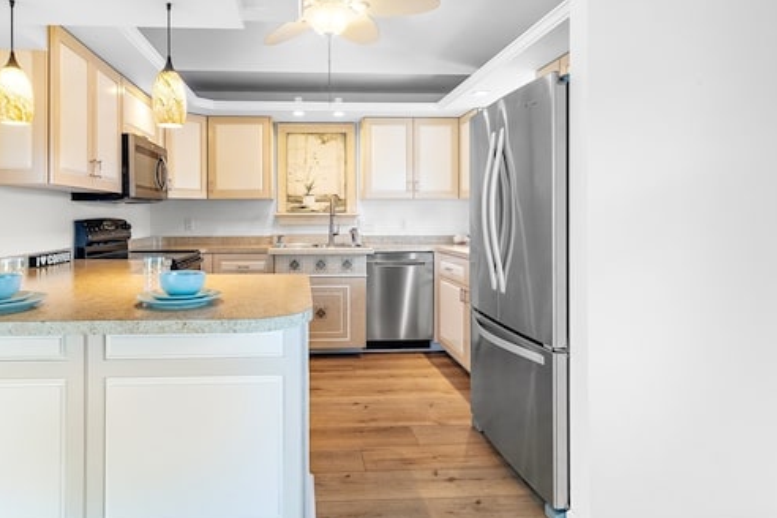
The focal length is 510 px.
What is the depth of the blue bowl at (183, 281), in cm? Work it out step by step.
Opposite edges: (160, 283), (205, 283)
True span ≈ 13.6 cm
Apparent span = 205 − 160 = 45 px
Distance from the camera = focal length × true span / apparent span = 510 × 13.6 / 45 = 154.1 cm
